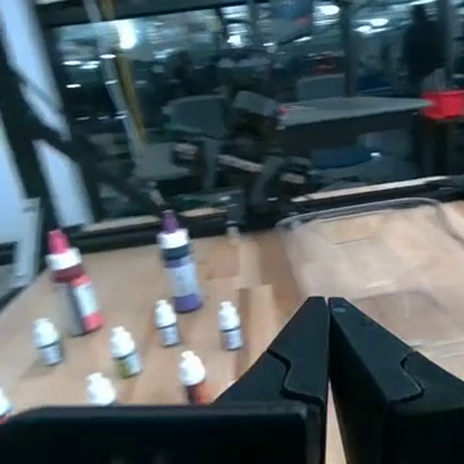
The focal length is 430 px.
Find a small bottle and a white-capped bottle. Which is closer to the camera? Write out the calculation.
Small bottle: at (125, 353), depth ≈ 39.4 cm
White-capped bottle: at (166, 317), depth ≈ 43.4 cm
Compare the depths: 39.4 < 43.4
Closer: small bottle
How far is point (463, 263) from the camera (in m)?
0.55
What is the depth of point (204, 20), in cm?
265.9
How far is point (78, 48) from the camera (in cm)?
263.9
